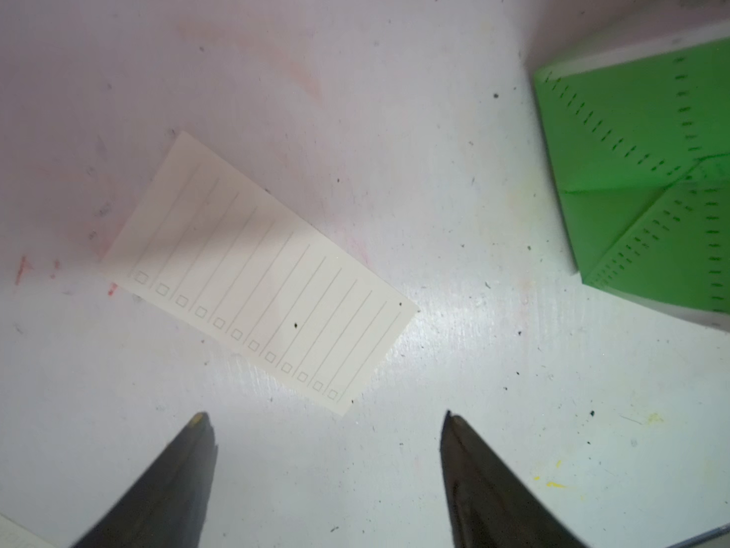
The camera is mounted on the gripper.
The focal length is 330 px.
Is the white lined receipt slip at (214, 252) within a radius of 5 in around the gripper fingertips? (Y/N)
Y.
